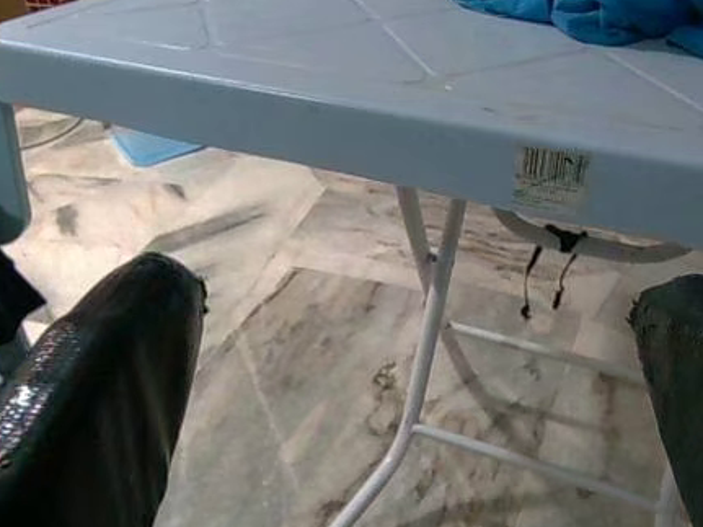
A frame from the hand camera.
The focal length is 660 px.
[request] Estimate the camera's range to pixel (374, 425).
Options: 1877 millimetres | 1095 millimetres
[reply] 1095 millimetres
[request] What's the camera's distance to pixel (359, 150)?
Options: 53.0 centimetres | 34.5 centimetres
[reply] 34.5 centimetres
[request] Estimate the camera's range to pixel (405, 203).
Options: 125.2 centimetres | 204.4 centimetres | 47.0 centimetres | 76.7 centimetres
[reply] 76.7 centimetres
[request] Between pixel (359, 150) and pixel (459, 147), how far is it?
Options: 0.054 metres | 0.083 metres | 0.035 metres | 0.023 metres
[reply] 0.054 metres
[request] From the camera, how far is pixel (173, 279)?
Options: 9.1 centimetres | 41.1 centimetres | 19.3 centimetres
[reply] 9.1 centimetres
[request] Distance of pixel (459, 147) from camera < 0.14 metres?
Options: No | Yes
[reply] No
